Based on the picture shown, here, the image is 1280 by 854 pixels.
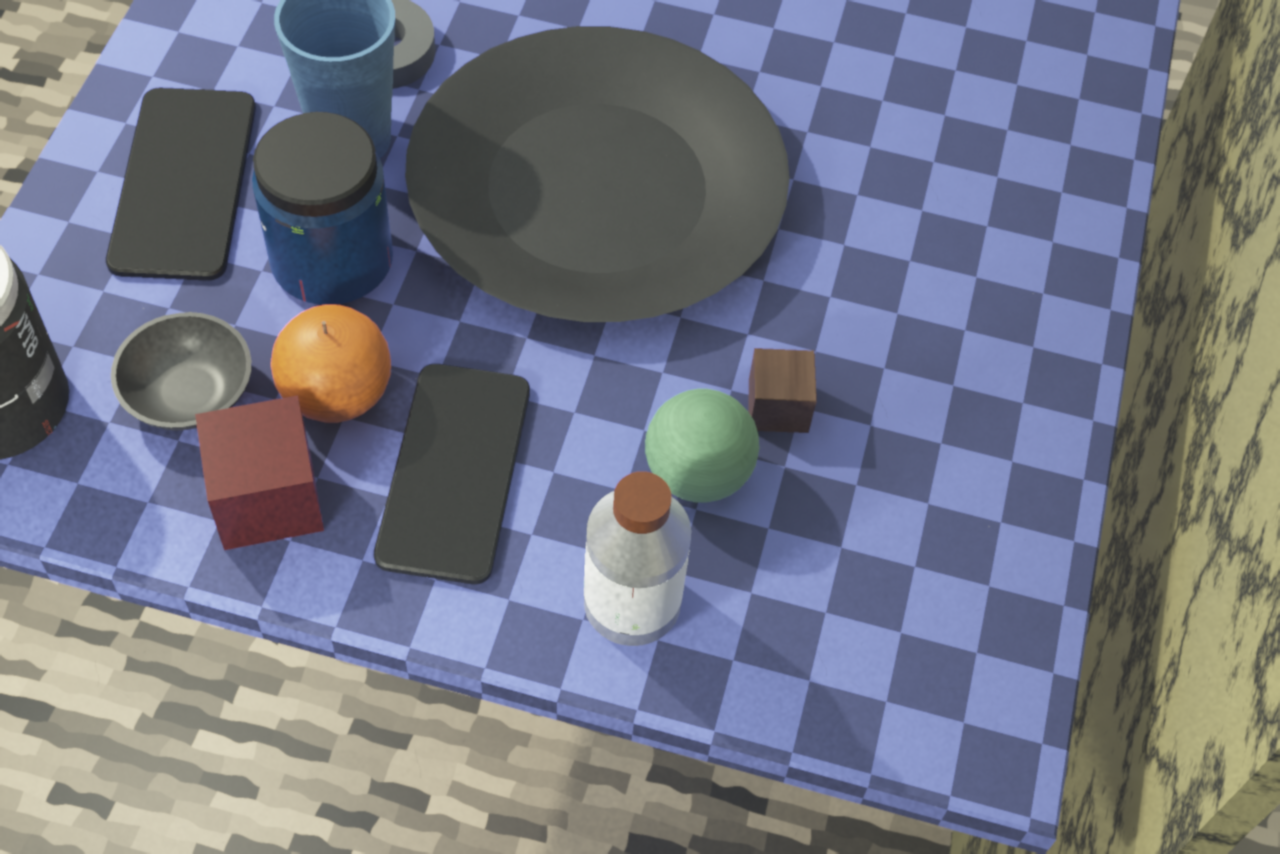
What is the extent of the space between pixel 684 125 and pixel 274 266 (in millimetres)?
296

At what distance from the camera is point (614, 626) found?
966 mm

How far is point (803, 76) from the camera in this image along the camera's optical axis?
1220 mm

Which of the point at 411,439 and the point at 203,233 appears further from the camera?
the point at 203,233

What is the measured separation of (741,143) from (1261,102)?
1.135 feet

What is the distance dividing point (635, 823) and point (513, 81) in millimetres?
843

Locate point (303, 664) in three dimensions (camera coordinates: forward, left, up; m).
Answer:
(1.809, 0.351, -0.248)

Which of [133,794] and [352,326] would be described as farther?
[133,794]

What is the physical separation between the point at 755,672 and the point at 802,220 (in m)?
0.328

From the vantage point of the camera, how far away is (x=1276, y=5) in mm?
1186

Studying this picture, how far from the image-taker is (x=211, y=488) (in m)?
0.958

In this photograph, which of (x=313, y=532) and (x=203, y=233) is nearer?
(x=313, y=532)

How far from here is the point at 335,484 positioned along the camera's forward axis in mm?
1029

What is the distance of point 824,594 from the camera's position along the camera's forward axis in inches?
39.60

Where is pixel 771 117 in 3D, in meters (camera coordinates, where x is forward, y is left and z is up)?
(1.165, -0.088, 0.208)

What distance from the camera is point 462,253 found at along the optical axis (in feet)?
3.607

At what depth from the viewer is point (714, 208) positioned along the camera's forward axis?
114.5 centimetres
